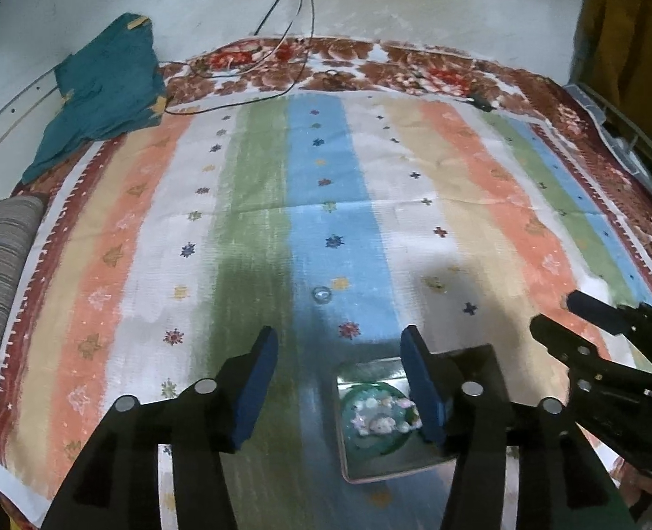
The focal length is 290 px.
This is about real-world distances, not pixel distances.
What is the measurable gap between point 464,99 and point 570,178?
14.75 inches

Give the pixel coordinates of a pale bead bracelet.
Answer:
[383,417]

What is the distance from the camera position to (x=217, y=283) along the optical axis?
1.009 ft

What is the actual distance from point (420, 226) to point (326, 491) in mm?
326

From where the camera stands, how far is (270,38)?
0.706 m

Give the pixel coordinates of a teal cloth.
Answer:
(105, 90)

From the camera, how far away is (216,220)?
1.187 feet

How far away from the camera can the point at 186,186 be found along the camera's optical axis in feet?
1.317

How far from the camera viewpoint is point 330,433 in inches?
8.73

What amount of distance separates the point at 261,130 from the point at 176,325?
0.394 metres

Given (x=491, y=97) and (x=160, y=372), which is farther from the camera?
(x=491, y=97)

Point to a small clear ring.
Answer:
[321, 294]

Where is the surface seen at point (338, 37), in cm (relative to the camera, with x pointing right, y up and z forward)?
(3.2, 73.6, 71.4)

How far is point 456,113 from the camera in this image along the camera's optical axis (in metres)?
0.594

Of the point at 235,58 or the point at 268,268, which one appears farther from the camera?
the point at 235,58

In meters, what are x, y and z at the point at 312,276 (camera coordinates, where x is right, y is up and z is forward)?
(-0.015, -0.013, 0.322)

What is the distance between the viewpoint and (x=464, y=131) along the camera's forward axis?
0.540 meters

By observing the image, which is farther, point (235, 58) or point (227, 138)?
point (235, 58)

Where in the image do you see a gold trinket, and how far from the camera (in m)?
(434, 282), 0.318 m

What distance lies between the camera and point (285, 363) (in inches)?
10.22

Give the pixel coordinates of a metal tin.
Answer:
(394, 471)

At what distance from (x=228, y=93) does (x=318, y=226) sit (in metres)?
0.519
